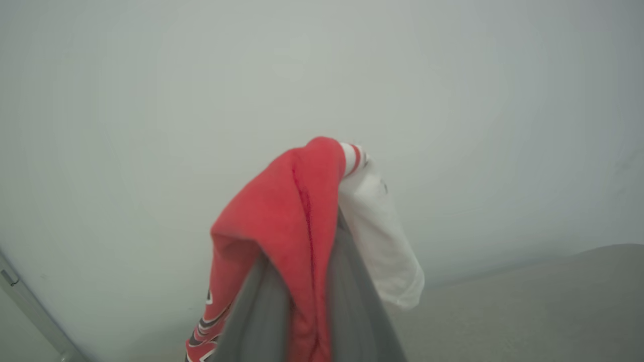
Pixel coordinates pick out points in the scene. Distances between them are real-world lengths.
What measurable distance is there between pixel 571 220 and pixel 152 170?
913 mm

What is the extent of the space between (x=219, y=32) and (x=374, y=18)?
23.4cm

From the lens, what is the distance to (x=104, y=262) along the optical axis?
46.7cm

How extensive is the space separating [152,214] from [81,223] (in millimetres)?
131

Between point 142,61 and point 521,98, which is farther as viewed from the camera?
point 521,98

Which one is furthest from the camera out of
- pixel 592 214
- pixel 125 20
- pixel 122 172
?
pixel 592 214

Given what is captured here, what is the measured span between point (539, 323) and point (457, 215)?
22.0cm

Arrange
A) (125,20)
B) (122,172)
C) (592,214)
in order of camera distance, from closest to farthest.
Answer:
(125,20) < (122,172) < (592,214)

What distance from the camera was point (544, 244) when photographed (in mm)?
588

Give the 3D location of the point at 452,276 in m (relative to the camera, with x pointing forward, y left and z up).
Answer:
(0.582, -0.313, -0.246)

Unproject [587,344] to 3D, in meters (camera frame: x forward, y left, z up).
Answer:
(0.313, -0.370, -0.238)

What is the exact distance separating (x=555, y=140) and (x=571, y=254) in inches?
13.89

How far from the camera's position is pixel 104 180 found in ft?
1.347

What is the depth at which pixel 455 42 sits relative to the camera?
403 mm

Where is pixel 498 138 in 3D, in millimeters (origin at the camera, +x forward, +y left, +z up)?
(470, -342, 69)

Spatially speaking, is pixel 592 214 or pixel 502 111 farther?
pixel 592 214

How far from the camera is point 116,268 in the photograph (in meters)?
0.476

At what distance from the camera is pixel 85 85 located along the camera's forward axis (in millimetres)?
359

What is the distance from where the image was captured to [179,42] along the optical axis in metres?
0.358

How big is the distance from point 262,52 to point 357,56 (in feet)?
0.485

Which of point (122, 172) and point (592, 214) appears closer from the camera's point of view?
point (122, 172)

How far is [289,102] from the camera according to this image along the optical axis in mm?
406

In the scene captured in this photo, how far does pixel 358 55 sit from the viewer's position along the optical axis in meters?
0.394
